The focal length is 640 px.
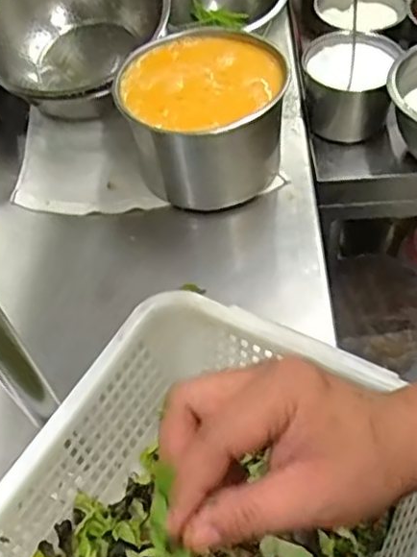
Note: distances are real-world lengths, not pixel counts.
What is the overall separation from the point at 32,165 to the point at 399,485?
0.604 metres

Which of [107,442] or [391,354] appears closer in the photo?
[107,442]

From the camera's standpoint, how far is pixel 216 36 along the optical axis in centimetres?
69.5

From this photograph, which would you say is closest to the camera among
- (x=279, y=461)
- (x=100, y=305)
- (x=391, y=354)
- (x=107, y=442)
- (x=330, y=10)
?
(x=279, y=461)

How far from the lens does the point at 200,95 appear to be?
650mm

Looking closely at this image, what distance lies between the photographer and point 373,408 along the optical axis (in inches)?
11.47

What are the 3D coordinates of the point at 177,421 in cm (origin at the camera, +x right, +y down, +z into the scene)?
(-1.5, 6.7, 29.8)

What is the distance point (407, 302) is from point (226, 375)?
85.4 cm

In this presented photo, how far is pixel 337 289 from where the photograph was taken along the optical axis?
1075 millimetres

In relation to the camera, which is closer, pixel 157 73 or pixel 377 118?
pixel 157 73

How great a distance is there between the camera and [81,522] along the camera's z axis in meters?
0.475

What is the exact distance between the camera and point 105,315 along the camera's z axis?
63.6 cm

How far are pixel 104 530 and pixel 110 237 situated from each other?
0.318 m

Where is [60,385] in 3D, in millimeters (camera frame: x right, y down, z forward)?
(-139, 101, 597)

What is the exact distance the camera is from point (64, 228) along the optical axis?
69.5cm

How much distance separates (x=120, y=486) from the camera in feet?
1.691

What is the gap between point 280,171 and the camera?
721mm

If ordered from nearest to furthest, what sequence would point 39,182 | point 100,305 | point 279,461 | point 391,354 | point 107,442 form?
point 279,461
point 107,442
point 100,305
point 39,182
point 391,354

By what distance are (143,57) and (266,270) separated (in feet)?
0.871

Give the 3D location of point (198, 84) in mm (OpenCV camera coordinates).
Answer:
(-10, -198, 659)

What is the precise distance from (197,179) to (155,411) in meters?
0.260

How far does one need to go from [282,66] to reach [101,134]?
24.5 cm

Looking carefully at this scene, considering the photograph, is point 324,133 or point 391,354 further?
point 391,354
